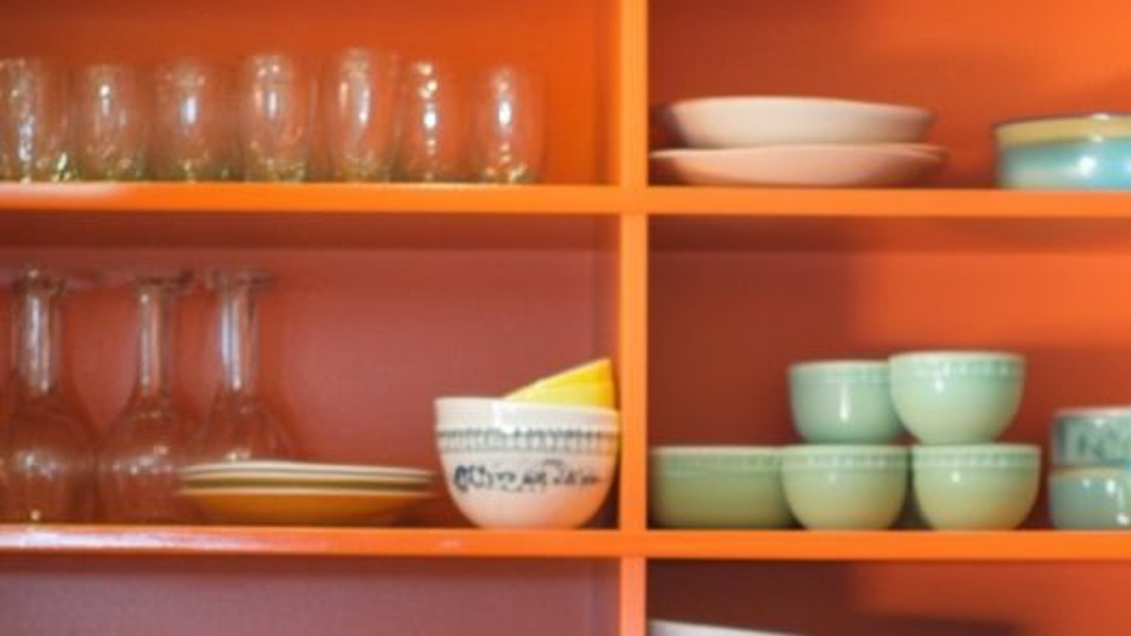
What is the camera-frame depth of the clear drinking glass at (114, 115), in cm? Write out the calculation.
Edges: (110, 63), (109, 182)
Real size across the view ≈ 11.3 cm
Size in the image = √((110 - 109)² + (182 - 63)²) = 119 px
Focal length ≈ 3240 px
Depth = focal length · real size / size in the image = 3240 · 11.3 / 119 = 307.7 cm
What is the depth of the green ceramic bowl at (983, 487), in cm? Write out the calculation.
Edges: (910, 486), (1041, 485)
Real size across the view ≈ 12.6 cm
Size in the image = √((1041 - 910)² + (486 - 485)²) = 131 px
Depth = focal length · real size / size in the image = 3240 · 12.6 / 131 = 311.6 cm
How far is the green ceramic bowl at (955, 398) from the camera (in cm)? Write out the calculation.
Edges: (889, 398), (1023, 398)
Real size across the view ≈ 12.9 cm
Size in the image = 1023 - 889 = 134 px
Depth = focal length · real size / size in the image = 3240 · 12.9 / 134 = 311.9 cm
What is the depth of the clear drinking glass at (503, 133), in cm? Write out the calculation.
Edges: (508, 66), (507, 186)
Real size across the view ≈ 11.5 cm
Size in the image = √((508 - 507)² + (186 - 66)²) = 120 px
Depth = focal length · real size / size in the image = 3240 · 11.5 / 120 = 310.5 cm
